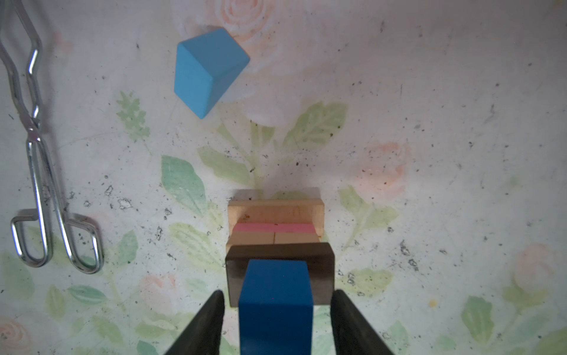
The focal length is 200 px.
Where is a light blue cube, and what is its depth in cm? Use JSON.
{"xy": [208, 70], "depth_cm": 12.2}
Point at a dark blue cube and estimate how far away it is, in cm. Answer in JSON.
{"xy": [276, 292], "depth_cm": 8.3}
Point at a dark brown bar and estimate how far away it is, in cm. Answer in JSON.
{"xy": [322, 267], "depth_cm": 10.7}
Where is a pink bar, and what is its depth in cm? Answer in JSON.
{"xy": [275, 228], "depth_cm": 14.4}
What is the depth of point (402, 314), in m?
0.186
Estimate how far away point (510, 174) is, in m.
0.156
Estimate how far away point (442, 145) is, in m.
0.153
